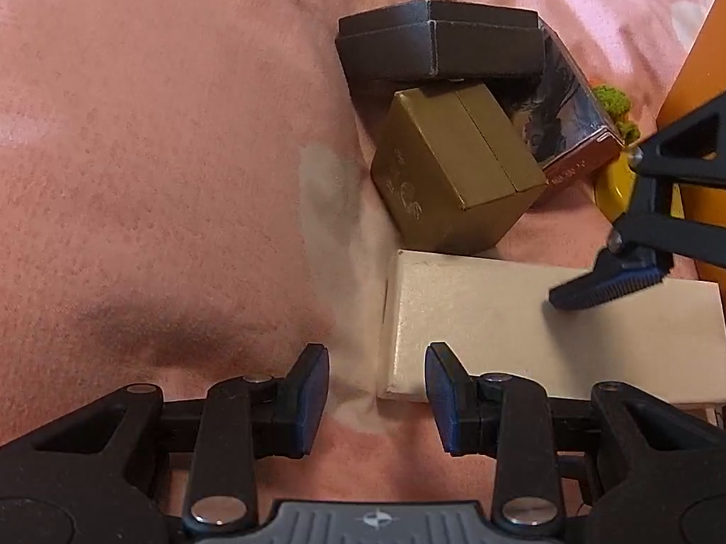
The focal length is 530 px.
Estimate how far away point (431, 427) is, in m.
0.186
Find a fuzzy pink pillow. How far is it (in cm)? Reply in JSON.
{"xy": [76, 154], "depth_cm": 10.7}
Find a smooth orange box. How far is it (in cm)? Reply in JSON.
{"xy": [721, 55], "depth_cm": 21.7}
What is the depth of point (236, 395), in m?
0.095
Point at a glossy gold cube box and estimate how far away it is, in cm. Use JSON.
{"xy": [455, 175], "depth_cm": 19.3}
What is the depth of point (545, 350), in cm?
18.7
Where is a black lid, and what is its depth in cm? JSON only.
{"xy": [438, 44], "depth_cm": 19.9}
